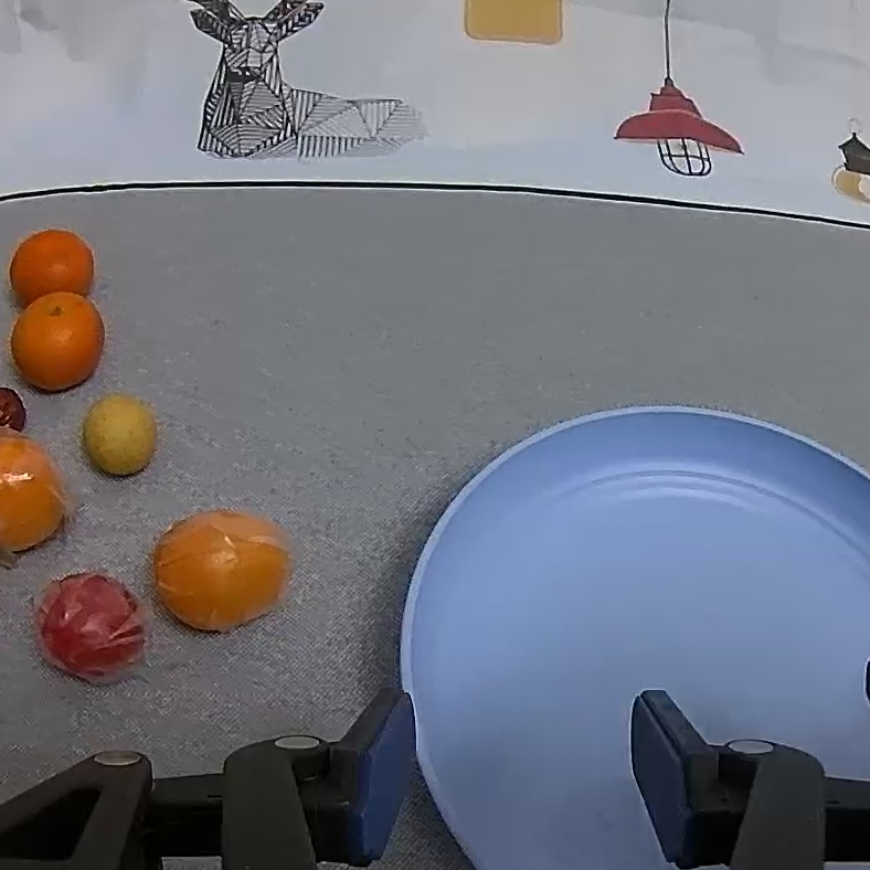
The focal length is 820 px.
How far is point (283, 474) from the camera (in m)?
0.272
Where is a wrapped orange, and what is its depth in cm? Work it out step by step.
Position in the image: (222, 570)
Edge pixels: (221, 510), (221, 633)
Size in pixels = 633 − 510 = 123 px
True size ≈ 3.5 cm
Depth = focal length × true size / size in pixels = 820 × 3.5 / 123 = 23.3 cm
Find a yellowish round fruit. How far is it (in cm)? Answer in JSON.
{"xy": [119, 435], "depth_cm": 24.8}
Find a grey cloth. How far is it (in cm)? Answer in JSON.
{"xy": [664, 303], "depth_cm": 36.4}
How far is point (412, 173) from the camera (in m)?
0.395
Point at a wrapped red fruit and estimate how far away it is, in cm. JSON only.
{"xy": [92, 628], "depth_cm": 20.0}
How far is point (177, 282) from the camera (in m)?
0.321
